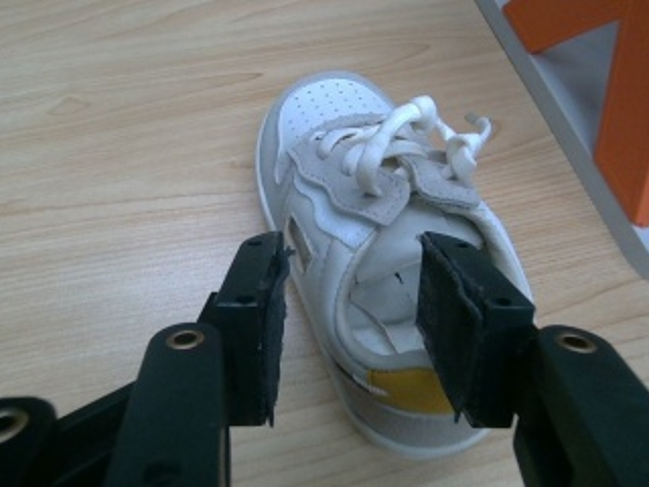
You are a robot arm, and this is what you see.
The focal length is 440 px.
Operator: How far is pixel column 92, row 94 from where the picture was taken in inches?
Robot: 9.0
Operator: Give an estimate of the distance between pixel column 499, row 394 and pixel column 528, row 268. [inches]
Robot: 5.2
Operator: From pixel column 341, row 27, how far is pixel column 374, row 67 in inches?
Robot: 1.4
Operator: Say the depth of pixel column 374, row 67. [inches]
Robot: 9.6
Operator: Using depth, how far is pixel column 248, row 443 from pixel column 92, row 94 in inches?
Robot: 7.7
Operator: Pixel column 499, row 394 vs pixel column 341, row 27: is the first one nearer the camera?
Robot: Yes
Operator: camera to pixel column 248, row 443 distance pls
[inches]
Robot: 6.3
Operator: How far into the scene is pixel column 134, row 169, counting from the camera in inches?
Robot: 8.3
